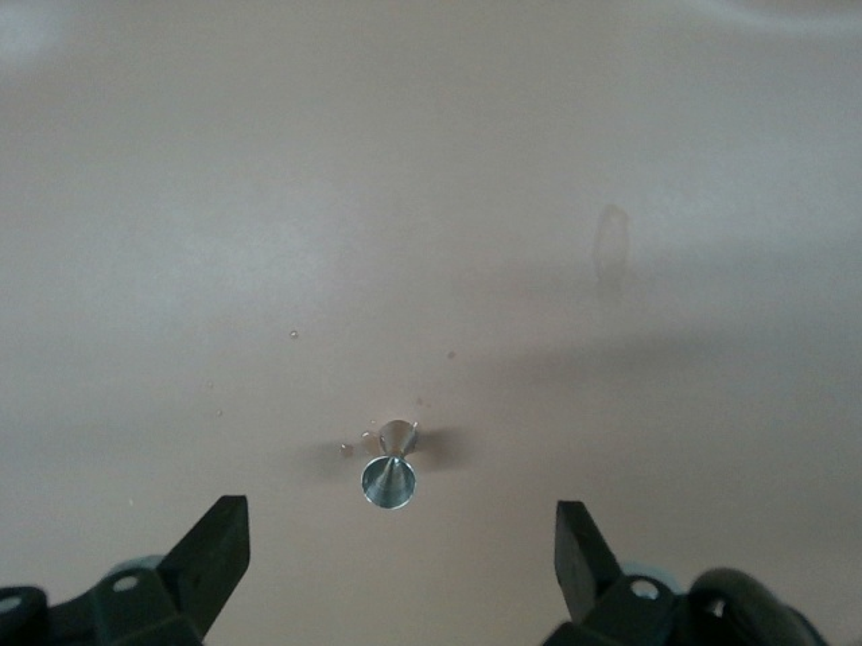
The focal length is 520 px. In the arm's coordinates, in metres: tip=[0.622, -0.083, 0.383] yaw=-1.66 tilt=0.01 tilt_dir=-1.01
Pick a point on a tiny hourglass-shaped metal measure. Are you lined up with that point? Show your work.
Tiny hourglass-shaped metal measure: pixel (387, 477)
Going straight down, the gripper lands at: (423, 357)
Gap right in the picture ~ -0.033 m
Gap up in the picture ~ -0.094 m
Picture right, in the arm's axes = (cos(yaw), sin(yaw)) = (cos(-1.66), sin(-1.66)) = (-0.089, -0.996)
Picture up, in the arm's axes = (-sin(yaw), cos(yaw)) = (0.996, -0.089)
Move = gap right * picture right + gap up * picture up = -0.033 * (-0.089, -0.996) + (-0.094) * (0.996, -0.089) = (-0.091, 0.041) m
New position = tip + move = (0.622, -0.083) + (-0.091, 0.041) = (0.531, -0.042) m
Distance to move = sqrt((-0.091)**2 + 0.041**2) = 0.100 m
Lined up (within 0.02 m)? 0.100 >= 0.02, so no
